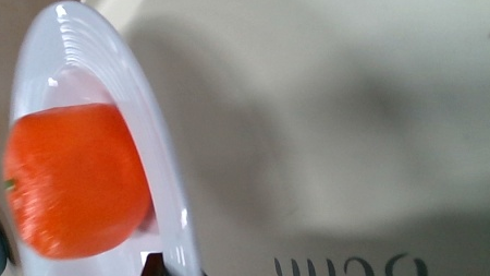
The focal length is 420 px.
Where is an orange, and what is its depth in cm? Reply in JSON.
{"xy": [78, 196], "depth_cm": 16.6}
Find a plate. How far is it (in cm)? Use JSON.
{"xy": [74, 60], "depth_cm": 17.9}
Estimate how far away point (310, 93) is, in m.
0.164
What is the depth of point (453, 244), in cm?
13.5
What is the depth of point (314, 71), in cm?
16.1
